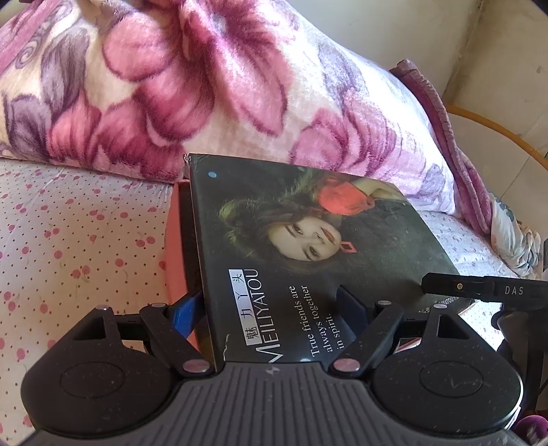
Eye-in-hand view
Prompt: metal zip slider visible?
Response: no

